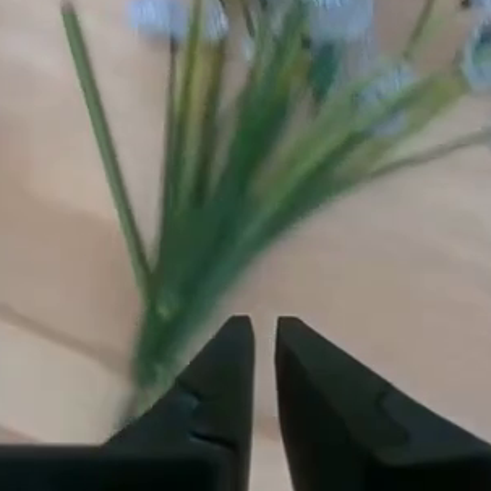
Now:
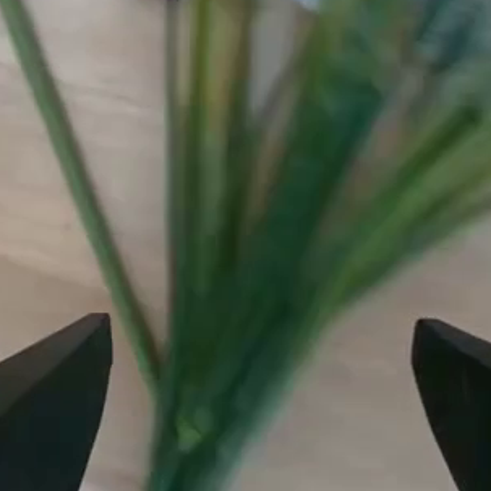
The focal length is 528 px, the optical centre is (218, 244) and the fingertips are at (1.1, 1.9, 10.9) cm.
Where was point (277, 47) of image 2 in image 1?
[235, 82]
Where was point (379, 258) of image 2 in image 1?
[284, 209]
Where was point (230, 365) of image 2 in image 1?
[192, 264]
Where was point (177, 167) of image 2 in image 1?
[169, 149]
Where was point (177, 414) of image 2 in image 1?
[156, 299]
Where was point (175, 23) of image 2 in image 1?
[175, 66]
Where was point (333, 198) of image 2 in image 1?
[256, 168]
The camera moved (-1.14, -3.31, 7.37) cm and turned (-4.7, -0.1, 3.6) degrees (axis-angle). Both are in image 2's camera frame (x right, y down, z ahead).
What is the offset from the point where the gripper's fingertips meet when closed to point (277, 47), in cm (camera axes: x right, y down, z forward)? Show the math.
Match in image 1: (235, 82)
Lens distortion: small
Without the rotation = (235, 82) rotated by (4.7, 0.1, -3.6) degrees = (225, 32)
Parallax in x = 225 - 277 = -52 px
Pixels from centre = 225 - 218 = 7 px
Depth = (focal length * move right - pixels from centre * move ahead) / parallax = (528 * (-1.14) - 7 * 7.37) / (-52) = (-601.92 - 51.59) / (-52) = -653.51 / (-52) = 12.6 cm
Right of the camera = (x - centre x) * depth / focal length = (277 - 218) * 12.6 / 528 = 1.4 cm
Down from the camera = (y - centre y) * depth / focal length = (47 - 244) * 12.6 / 528 = -4.7 cm
Offset = (right, down, depth) - fingertips = (1.4, -4.7, 12.6) - (1.1, 1.9, 10.9) = (0.3, -6.6, 1.7) cm
Is that point where the fingertips would close? no
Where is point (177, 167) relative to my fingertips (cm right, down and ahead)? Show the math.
Match in image 1: (169, 149)
Lens distortion: small
Without the rotation = (169, 149) rotated by (4.7, 0.1, -3.6) degrees = (162, 107)
Parallax in y = 107 - 167 = -60 px
Pixels from centre = 107 - 244 = -137 px
Depth = (focal length * move down - pixels from centre * move ahead) / parallax = (528 * (-3.31) - (-137) * 7.37) / (-60) = (-1747.68 - (-1009.69)) / (-60) = -737.99 / (-60) = 12.3 cm
Right of the camera = (x - centre x) * depth / focal length = (177 - 218) * 12.3 / 528 = -1.0 cm
Down from the camera = (y - centre y) * depth / focal length = (167 - 244) * 12.3 / 528 = -1.8 cm
Offset = (right, down, depth) - fingertips = (-1.0, -1.8, 12.3) - (1.1, 1.9, 10.9) = (-2.1, -3.7, 1.4) cm
Is that point where the fingertips would close? no
